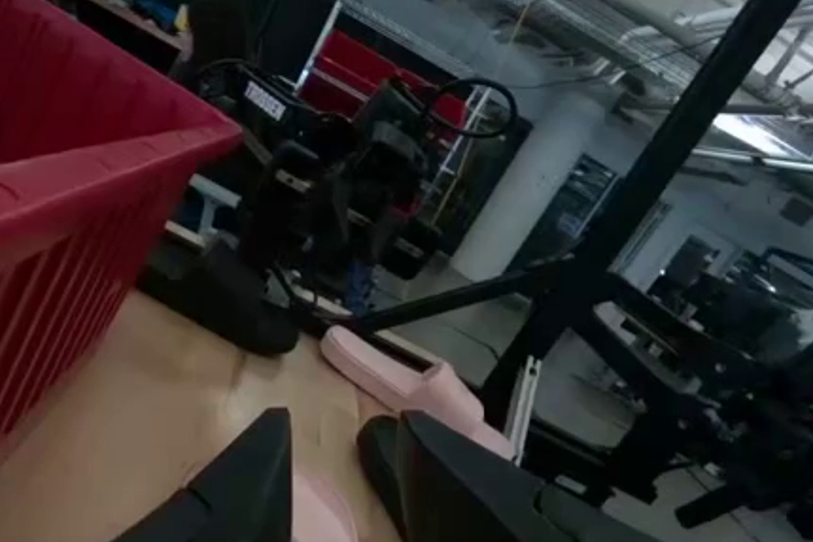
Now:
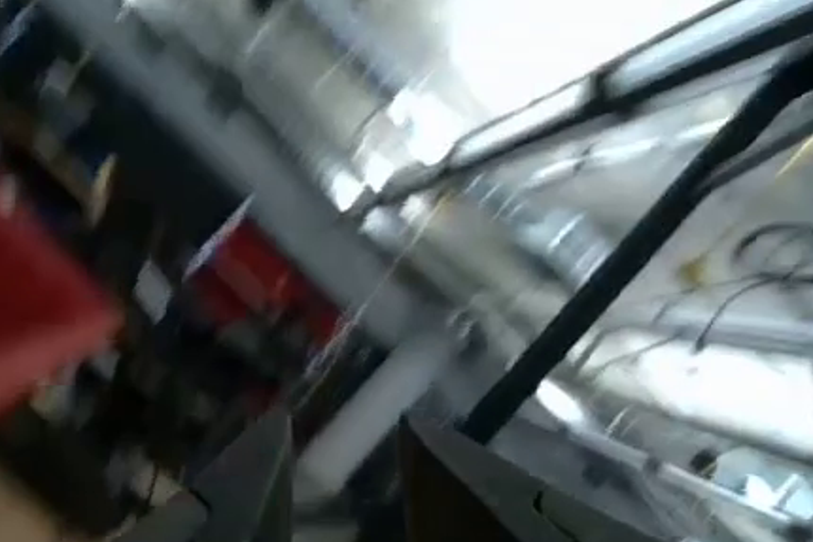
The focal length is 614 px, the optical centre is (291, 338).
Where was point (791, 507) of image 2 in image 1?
out of view
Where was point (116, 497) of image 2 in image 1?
[282, 311]
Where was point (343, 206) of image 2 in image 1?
out of view
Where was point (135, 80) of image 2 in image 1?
out of view
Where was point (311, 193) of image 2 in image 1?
out of view
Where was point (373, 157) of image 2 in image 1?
out of view
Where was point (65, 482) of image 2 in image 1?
[231, 304]
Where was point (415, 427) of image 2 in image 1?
on the gripper
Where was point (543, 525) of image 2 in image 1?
on the gripper
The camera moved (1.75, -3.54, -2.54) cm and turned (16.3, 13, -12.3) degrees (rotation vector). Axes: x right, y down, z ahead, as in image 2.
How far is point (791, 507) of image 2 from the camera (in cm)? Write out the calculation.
Match in image 1: out of view, so can't triangulate
Depth ≈ 376.1 cm
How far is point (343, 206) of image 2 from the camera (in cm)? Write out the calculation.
Match in image 1: out of view, so can't triangulate
Depth ≈ 481.1 cm
